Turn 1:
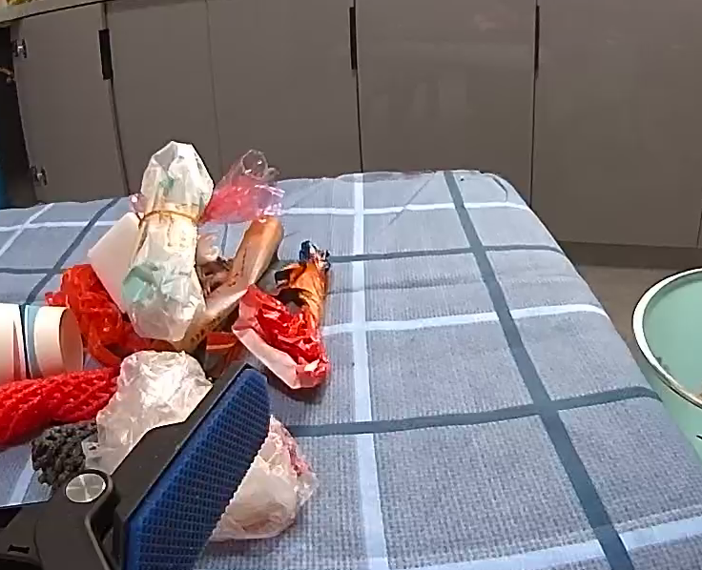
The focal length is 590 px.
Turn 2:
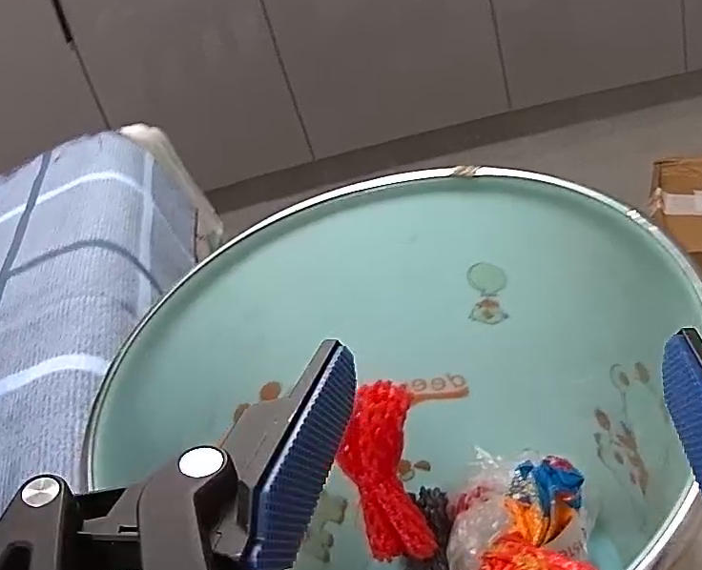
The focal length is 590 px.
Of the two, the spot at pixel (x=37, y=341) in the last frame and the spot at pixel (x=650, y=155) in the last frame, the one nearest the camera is the spot at pixel (x=37, y=341) in the last frame.
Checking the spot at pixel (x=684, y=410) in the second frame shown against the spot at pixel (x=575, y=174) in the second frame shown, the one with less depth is the spot at pixel (x=684, y=410) in the second frame shown.
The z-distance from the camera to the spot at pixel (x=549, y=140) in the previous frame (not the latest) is 128 cm.
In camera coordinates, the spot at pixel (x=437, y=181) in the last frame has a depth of 26 cm.
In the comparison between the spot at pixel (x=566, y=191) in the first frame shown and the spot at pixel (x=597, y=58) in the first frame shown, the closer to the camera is the spot at pixel (x=597, y=58) in the first frame shown.
